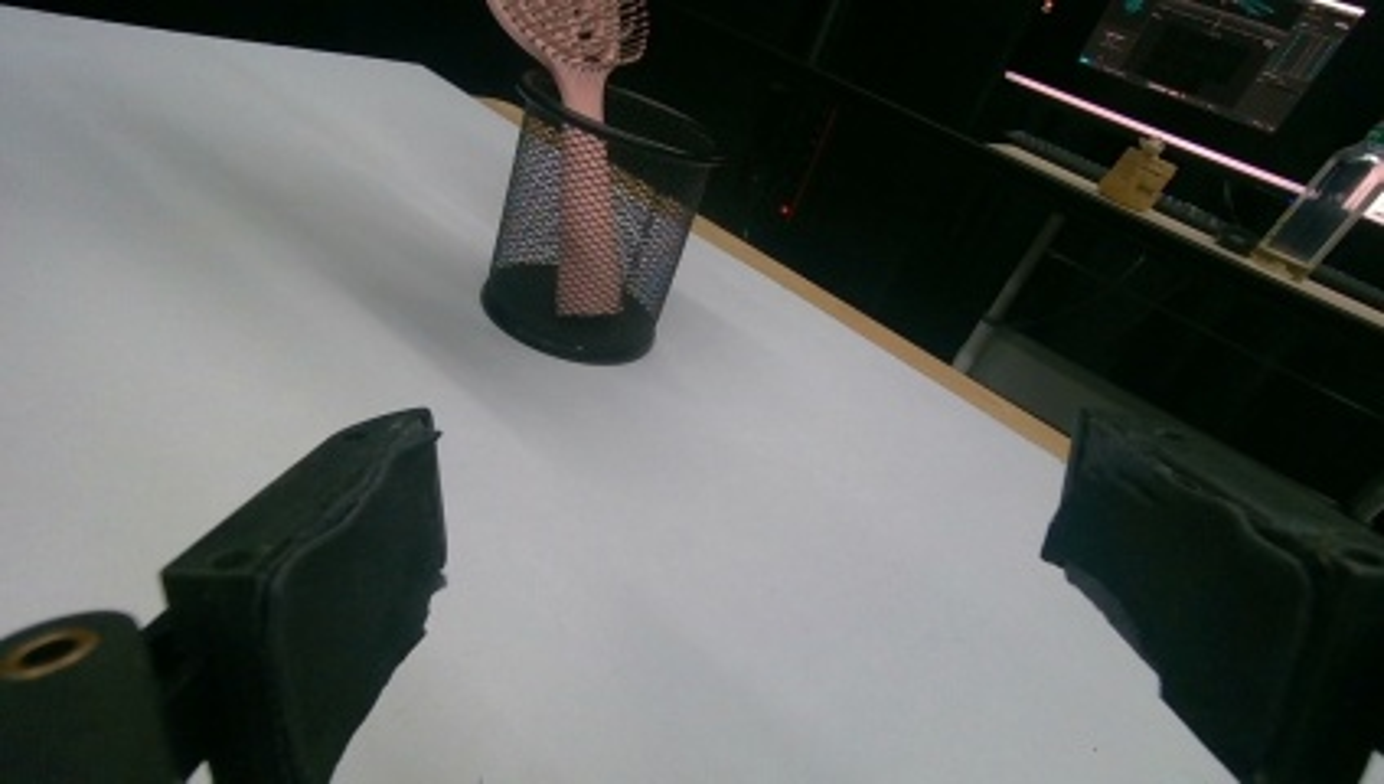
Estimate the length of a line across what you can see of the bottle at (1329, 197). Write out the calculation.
True size ≈ 8.5 cm
Edge pixels: (1310, 181), (1357, 221)
Size in the image = √((1357 - 1310)² + (221 - 181)²) = 62 px
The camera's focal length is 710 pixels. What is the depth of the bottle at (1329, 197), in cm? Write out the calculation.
Distance from the camera = focal length · true size / size in the image = 710 · 8.5 / 62 = 97.3 cm
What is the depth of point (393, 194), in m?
0.386
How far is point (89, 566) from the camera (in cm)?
16.2
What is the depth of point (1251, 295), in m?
0.924
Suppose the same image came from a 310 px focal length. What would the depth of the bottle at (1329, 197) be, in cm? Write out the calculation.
Distance from the camera = focal length · true size / size in the image = 310 · 8.5 / 62 = 42.5 cm
